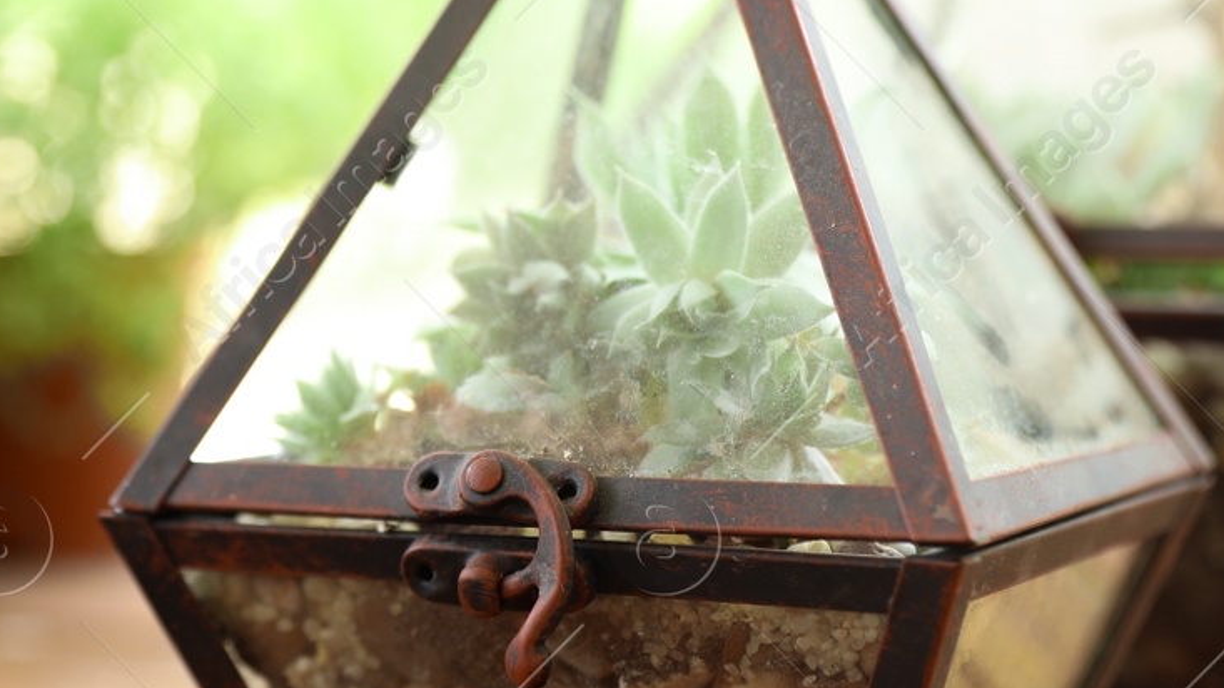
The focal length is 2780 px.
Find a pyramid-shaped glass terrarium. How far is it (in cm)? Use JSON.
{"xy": [665, 419], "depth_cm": 39.0}
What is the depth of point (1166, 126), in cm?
53.0
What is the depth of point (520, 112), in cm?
42.5
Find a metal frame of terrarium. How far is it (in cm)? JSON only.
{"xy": [685, 516], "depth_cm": 38.1}
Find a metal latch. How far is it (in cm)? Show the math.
Pixel: (491, 556)
Endpoints: (458, 455), (551, 663)
Apparent size = √((551 − 458)² + (663 − 455)²) = 228 px
True size ≈ 3.2 cm
Depth = focal length × true size / apparent size = 2780 × 3.2 / 228 = 39.0 cm
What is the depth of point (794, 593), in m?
0.380
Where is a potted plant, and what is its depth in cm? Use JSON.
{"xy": [111, 32], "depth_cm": 82.0}
